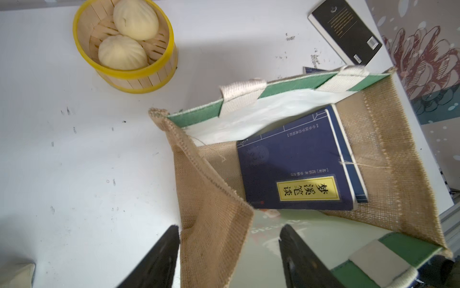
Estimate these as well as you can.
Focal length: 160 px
To close the horizontal gap between the yellow label at pixel <318, 188> and the gripper by moving only the yellow label at pixel <318, 188>, should it be shifted left or right? -> left
Would the NumPy slice img[:, img.shape[1] // 2:] include the part of the yellow steamer basket at pixel <93, 20>? -> no
